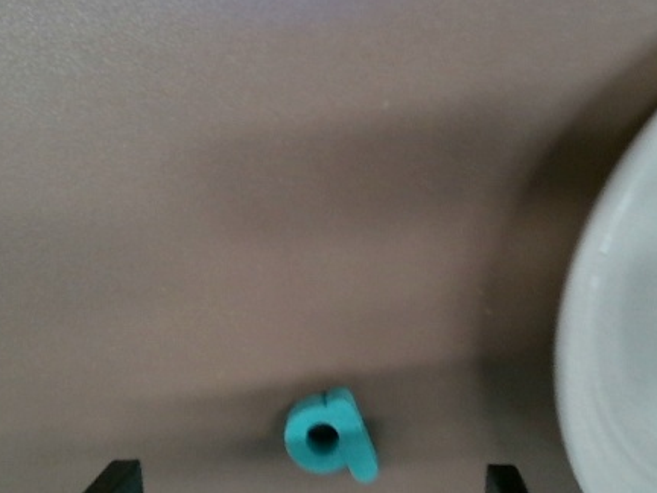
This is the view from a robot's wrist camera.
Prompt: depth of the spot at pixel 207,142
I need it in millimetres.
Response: 164

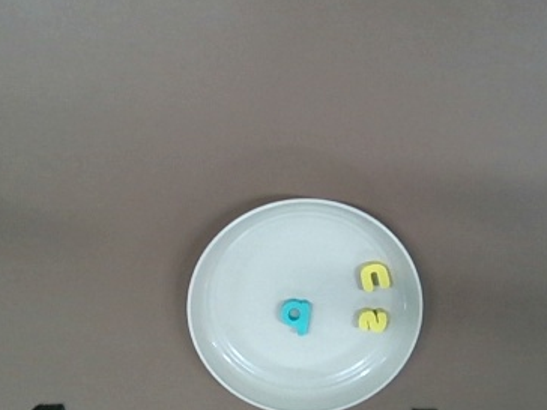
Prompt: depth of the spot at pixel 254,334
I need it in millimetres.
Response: 518

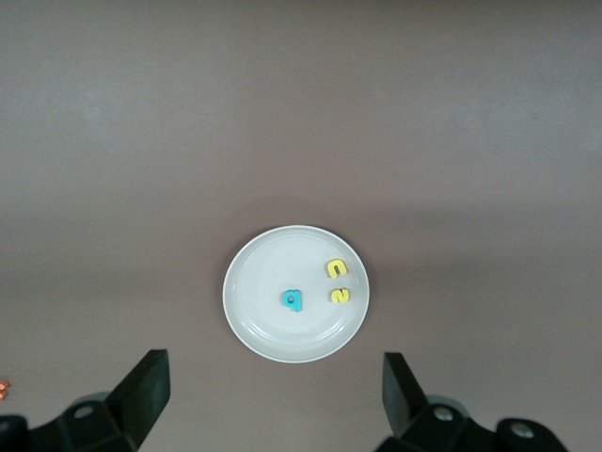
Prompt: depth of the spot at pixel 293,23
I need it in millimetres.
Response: 444

